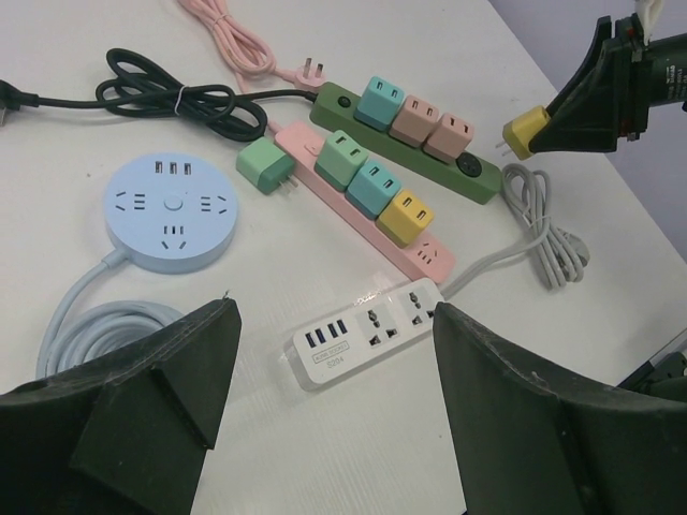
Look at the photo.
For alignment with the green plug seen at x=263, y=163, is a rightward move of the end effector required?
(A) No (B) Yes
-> A
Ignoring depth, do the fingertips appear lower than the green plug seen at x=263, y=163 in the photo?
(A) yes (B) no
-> A
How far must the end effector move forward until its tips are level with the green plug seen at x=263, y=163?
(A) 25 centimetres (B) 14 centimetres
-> A
